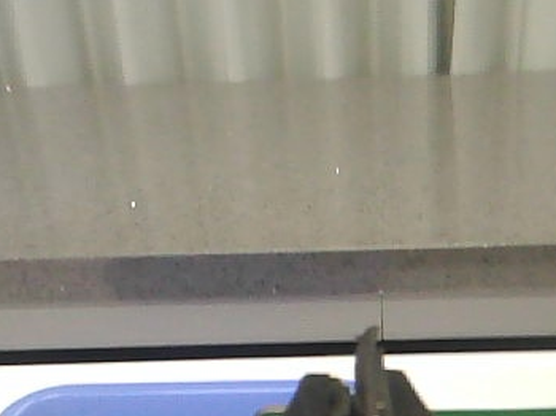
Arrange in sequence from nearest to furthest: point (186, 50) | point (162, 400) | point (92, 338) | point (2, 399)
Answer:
point (162, 400) → point (2, 399) → point (92, 338) → point (186, 50)

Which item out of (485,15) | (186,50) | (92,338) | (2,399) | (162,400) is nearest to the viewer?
(162,400)

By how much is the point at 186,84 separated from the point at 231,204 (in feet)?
1.813

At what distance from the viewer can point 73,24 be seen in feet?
3.996

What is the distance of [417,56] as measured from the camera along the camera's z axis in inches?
46.68

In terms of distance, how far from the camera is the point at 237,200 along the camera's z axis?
2.361ft

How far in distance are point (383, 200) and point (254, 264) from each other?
0.150m

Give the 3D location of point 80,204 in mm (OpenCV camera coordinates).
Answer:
(-180, -3, 737)

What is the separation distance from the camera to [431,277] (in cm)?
60.4

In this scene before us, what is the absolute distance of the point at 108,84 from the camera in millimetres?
1248

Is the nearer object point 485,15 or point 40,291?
point 40,291

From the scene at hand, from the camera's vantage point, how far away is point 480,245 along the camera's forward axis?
59.0cm

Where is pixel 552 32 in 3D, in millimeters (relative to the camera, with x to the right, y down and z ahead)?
(411, -264, 1153)

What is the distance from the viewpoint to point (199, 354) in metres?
0.655

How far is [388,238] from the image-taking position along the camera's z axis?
0.614 metres

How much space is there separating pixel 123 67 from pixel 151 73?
43 mm

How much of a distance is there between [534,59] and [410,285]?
2.276ft

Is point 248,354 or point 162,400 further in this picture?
point 248,354

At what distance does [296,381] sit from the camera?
0.545m

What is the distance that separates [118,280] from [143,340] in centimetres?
6.1

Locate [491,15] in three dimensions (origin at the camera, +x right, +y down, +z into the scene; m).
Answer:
(0.322, -0.291, 1.166)

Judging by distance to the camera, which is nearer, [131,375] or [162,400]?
[162,400]

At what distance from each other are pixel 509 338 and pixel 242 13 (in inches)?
29.33
